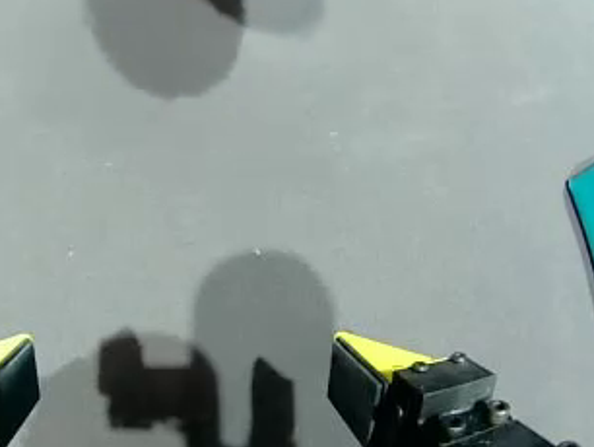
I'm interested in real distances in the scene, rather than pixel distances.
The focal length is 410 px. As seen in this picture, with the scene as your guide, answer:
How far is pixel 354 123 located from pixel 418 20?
13.2 centimetres

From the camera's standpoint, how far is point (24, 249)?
7.28 inches

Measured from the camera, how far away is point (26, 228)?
0.619 feet

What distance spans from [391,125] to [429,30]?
11.3 cm

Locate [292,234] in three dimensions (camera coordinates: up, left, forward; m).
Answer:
(-0.006, 0.003, 0.223)

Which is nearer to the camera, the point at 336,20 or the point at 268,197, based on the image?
the point at 268,197

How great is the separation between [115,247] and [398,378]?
0.545 ft

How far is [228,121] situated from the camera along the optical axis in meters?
0.235

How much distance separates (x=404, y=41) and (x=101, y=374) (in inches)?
11.87

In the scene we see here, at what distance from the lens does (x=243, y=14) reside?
265mm

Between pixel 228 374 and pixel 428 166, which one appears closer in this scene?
pixel 228 374

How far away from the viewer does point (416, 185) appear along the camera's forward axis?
0.825 feet

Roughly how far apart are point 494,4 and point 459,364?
1.298 feet

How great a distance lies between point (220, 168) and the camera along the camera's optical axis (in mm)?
225

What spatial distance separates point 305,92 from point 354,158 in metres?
0.052

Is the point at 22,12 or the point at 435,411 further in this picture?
the point at 22,12

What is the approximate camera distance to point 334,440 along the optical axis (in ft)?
0.644

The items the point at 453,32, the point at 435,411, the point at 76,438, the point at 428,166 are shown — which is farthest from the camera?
the point at 453,32

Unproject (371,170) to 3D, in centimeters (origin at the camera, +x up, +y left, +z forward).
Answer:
(3.1, -4.6, 24.7)

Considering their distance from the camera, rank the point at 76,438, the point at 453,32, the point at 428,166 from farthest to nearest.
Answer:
1. the point at 453,32
2. the point at 428,166
3. the point at 76,438

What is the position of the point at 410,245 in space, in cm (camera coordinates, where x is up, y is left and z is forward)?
(-1.4, -6.8, 23.8)

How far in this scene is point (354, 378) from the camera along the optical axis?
97 mm

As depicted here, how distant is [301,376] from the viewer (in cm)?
20.2
